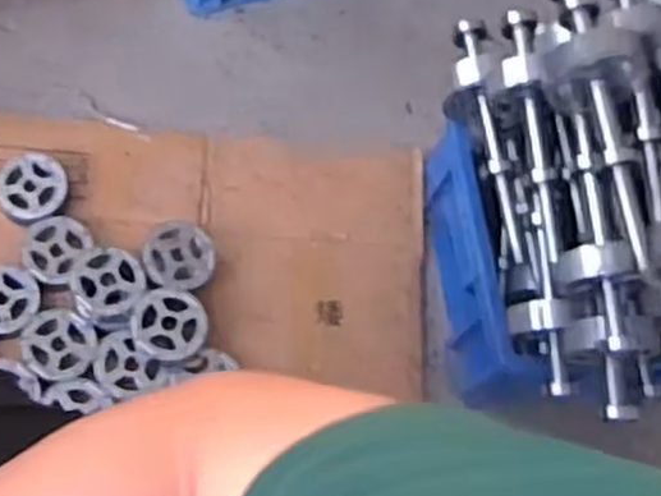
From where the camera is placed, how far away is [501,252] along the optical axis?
0.967 m

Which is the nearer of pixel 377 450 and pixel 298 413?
pixel 377 450

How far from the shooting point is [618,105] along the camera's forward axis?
84.8cm

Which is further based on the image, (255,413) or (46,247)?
(46,247)

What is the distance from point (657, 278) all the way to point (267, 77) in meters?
0.565

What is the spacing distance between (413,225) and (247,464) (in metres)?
0.753

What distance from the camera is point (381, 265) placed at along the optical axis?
1.063 m

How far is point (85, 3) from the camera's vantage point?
114.6 centimetres

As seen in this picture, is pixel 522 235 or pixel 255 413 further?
pixel 522 235

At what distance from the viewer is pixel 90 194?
3.351 ft

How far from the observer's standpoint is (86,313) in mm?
933

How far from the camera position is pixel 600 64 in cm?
81.7

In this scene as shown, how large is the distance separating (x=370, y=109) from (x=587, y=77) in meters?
0.383

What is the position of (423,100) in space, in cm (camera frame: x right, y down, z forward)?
(10.7, -17.6, 117.7)

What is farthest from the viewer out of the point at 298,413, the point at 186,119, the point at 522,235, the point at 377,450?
the point at 186,119

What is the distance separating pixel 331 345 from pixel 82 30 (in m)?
0.495

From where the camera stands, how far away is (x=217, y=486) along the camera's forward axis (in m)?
0.360

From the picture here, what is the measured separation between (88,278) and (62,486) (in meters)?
0.595

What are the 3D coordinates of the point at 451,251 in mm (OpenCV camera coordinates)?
(121, 5, 1001)

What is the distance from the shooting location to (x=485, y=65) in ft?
3.138

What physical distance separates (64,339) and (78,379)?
0.151 ft

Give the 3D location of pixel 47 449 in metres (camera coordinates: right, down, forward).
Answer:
(-0.122, 0.087, 0.386)

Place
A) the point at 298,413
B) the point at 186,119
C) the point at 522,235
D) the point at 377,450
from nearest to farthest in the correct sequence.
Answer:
the point at 377,450, the point at 298,413, the point at 522,235, the point at 186,119
